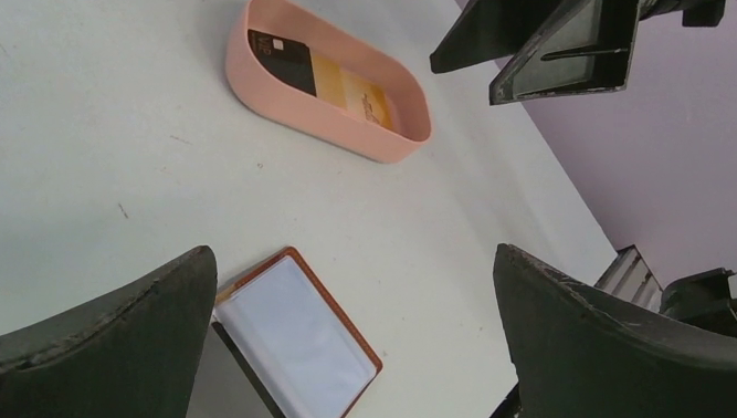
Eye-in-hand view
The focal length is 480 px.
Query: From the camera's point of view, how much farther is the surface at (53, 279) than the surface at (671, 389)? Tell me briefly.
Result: The depth of the surface at (53, 279) exceeds that of the surface at (671, 389) by 16.0 centimetres.
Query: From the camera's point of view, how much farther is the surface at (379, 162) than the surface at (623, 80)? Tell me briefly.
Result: The depth of the surface at (379, 162) exceeds that of the surface at (623, 80) by 15.4 centimetres.
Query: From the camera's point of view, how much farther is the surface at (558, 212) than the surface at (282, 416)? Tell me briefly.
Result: The depth of the surface at (558, 212) exceeds that of the surface at (282, 416) by 38.2 centimetres.
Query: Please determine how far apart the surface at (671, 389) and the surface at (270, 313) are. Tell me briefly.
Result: The surface at (671, 389) and the surface at (270, 313) sit about 24.1 centimetres from each other.
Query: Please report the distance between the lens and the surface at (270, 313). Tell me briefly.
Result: From where the picture was taken, the surface at (270, 313) is about 28.2 centimetres away.
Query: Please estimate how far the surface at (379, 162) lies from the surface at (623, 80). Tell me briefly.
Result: The 3D distance between the surface at (379, 162) and the surface at (623, 80) comes to 21.0 centimetres.
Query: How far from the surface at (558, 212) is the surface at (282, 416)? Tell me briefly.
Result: The distance of the surface at (282, 416) from the surface at (558, 212) is about 49.6 centimetres.
